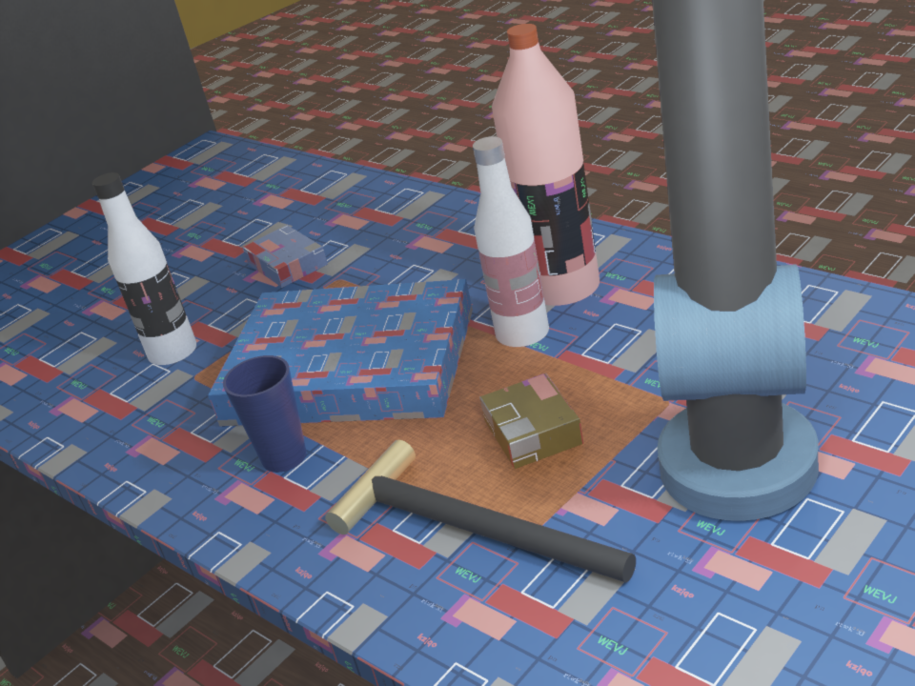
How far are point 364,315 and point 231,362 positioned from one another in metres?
0.155

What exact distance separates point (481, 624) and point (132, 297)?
1.991ft

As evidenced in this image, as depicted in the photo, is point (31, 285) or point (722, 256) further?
point (31, 285)

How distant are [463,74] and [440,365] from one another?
8.688ft

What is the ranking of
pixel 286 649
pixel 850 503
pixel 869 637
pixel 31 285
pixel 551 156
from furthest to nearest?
pixel 286 649, pixel 31 285, pixel 551 156, pixel 850 503, pixel 869 637

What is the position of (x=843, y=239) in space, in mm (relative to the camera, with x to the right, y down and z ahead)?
(831, -223, 2587)

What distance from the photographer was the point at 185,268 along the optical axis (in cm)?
160.1

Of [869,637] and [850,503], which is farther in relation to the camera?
[850,503]

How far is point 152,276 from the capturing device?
53.23 inches

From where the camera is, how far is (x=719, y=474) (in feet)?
3.404

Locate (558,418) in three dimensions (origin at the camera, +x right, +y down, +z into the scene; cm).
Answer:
(9.6, 7.2, 114.5)

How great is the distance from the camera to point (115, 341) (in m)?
1.478

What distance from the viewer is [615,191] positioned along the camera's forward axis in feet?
9.661

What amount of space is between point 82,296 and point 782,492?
97.8 cm

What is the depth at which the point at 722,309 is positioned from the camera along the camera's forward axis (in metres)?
0.956

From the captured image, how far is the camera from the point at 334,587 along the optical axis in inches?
41.77

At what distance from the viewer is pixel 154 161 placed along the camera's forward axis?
1915 mm
